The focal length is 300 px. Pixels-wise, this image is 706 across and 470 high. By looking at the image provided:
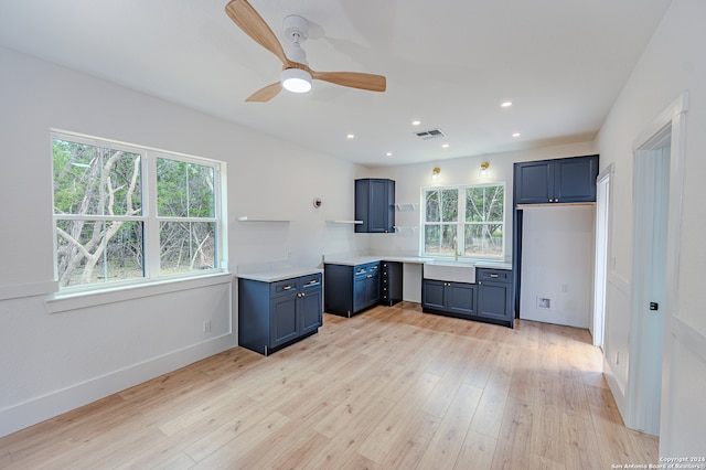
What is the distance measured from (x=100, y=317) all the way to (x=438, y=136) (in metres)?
4.16

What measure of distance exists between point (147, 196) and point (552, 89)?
396 cm

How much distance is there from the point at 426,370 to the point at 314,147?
11.5 ft

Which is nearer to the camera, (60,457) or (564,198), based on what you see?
(60,457)

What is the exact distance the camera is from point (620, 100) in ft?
8.80

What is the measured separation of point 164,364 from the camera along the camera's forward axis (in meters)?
2.97

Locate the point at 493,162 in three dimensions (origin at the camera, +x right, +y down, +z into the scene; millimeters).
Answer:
(2361, -1213, 4973)

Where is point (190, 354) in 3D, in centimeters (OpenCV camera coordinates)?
(-175, 128, 318)

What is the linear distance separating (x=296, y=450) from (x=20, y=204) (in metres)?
2.67

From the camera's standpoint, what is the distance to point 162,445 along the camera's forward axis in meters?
2.02

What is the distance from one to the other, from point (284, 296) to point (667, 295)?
10.4 feet

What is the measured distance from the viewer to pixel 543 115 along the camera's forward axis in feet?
10.6

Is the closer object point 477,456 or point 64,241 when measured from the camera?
point 477,456

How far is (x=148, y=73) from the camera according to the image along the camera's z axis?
2.44 m

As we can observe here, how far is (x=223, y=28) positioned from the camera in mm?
1863

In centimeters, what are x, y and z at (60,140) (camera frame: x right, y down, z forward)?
(-243, -78, 246)

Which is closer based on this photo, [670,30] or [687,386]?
[687,386]

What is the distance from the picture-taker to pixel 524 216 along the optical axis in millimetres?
4719

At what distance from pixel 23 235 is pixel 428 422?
11.0ft

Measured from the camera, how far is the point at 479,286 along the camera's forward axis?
4.56 meters

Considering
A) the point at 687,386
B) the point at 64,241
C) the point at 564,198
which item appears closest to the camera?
the point at 687,386

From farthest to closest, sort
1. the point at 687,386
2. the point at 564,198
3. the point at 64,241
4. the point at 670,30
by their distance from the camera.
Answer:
the point at 564,198, the point at 64,241, the point at 670,30, the point at 687,386

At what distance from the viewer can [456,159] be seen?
5316mm
